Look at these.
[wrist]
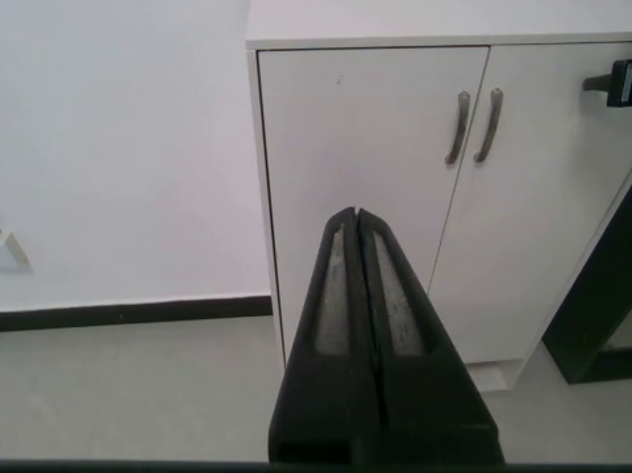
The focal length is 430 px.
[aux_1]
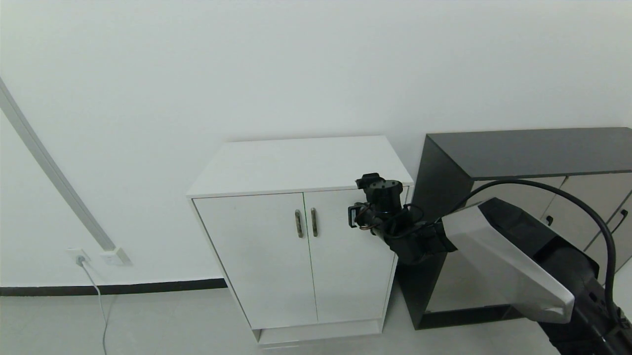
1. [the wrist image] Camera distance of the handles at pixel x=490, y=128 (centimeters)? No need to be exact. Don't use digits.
Forty-seven centimetres.
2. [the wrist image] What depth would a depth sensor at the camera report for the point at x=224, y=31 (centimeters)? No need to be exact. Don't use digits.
Sixty-three centimetres.
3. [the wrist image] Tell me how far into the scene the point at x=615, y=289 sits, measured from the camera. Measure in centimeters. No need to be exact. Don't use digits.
Seventy-six centimetres.
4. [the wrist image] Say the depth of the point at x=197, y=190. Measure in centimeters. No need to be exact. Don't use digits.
Eighty-one centimetres.
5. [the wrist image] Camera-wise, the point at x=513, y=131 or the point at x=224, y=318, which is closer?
The point at x=513, y=131.
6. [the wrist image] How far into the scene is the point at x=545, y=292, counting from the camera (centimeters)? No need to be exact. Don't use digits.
Sixty-nine centimetres.
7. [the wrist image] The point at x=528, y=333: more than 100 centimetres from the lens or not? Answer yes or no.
No.
